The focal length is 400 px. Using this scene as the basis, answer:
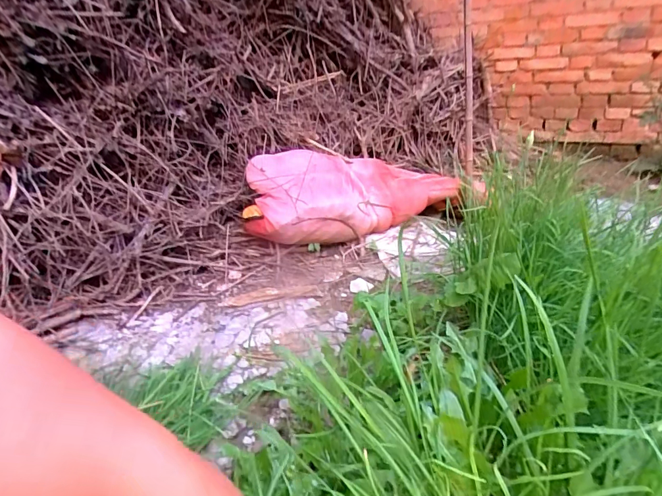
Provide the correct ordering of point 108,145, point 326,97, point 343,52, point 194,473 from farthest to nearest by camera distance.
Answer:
point 343,52 > point 326,97 > point 108,145 > point 194,473

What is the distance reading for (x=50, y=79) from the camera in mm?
1112

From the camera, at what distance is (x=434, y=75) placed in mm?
1561

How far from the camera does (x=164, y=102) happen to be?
3.926ft

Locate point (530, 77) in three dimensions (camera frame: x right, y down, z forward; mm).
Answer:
(917, -784, 1838)

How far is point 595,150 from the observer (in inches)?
76.39

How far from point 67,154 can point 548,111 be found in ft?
6.454

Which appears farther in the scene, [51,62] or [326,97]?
[326,97]

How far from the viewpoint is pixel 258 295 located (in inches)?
39.38

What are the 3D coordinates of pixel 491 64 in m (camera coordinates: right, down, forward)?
(0.700, -0.797, 1.734)

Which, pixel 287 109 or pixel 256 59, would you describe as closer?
pixel 287 109

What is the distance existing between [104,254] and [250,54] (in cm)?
99.2

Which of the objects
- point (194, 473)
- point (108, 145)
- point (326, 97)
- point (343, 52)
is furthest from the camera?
point (343, 52)

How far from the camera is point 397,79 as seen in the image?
1.582 meters

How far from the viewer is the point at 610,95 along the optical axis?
1808 millimetres

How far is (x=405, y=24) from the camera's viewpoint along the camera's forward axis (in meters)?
1.502

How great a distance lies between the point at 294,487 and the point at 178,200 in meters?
0.971

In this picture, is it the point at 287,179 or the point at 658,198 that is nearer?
the point at 287,179

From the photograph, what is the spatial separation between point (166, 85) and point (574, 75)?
68.58 inches

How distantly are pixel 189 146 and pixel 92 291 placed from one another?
19.60 inches

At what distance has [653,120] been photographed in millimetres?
1702

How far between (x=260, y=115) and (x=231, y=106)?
0.106 metres

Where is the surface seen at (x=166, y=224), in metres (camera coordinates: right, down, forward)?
(-0.444, -0.063, 1.078)
